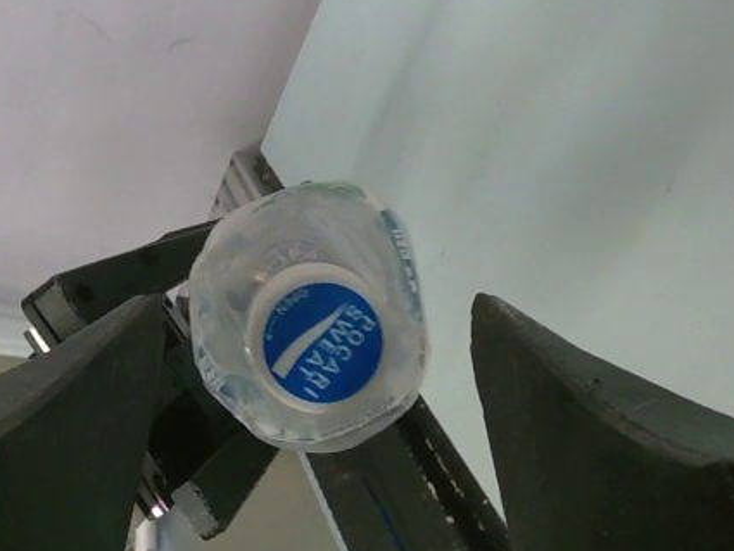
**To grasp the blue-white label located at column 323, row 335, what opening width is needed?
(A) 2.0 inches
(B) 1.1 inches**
B

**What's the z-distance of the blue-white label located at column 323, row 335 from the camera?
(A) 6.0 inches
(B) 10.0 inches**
A

